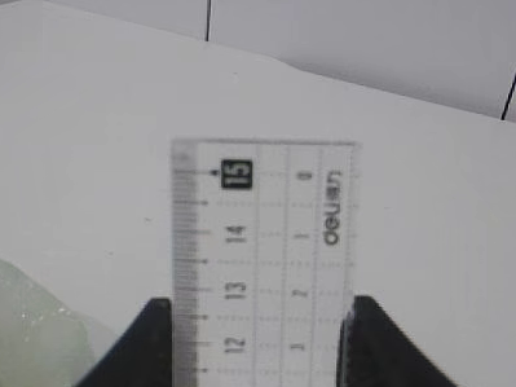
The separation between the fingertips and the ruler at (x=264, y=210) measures 2.1 cm.
